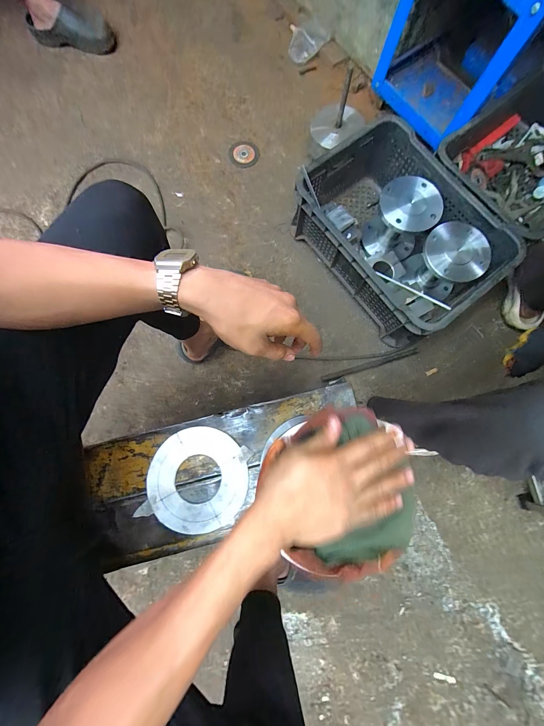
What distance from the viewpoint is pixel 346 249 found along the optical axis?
71.2cm

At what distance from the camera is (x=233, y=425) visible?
0.489 metres

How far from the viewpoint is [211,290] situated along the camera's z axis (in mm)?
241

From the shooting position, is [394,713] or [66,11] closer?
[394,713]

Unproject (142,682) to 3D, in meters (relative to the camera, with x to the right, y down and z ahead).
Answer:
(-0.095, 0.235, 0.210)

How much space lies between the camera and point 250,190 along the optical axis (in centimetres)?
90.2

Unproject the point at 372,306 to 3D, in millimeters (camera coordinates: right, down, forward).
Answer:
(284, -159, 799)

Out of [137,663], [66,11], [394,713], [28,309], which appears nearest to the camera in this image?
[137,663]

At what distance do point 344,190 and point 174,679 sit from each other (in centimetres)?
108.9

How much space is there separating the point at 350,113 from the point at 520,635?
1.485 metres

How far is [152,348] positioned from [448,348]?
0.874m

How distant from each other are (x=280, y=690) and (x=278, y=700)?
1.4 centimetres

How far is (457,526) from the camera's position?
75.2cm

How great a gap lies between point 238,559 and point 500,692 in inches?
38.11

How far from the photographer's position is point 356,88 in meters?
1.016

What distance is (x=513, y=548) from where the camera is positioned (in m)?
0.745

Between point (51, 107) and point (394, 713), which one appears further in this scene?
point (51, 107)

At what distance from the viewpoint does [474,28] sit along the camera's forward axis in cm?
94.3

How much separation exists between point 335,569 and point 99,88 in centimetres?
132.6

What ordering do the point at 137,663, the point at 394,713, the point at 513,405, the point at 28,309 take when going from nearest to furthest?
the point at 137,663 → the point at 28,309 → the point at 513,405 → the point at 394,713

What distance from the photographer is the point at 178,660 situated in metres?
0.218

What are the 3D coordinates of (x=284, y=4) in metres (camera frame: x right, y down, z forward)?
(0.050, -1.458, 1.158)
